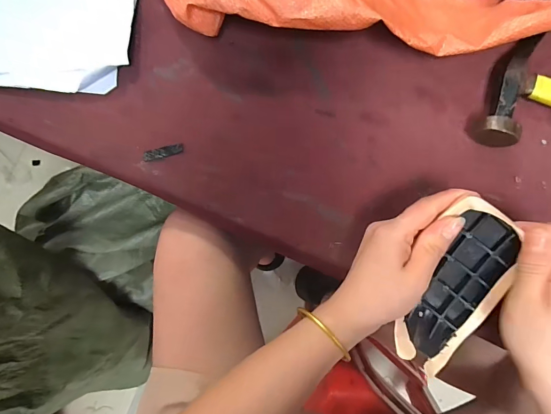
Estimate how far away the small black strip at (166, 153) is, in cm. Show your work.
Endpoints: (143, 158), (184, 147)
Real size ≈ 4.2 cm
Apparent size = √((184 - 143)² + (158 - 147)²) = 42 px
Focal length ≈ 340 px
Depth = focal length × real size / apparent size = 340 × 4.2 / 42 = 34.0 cm
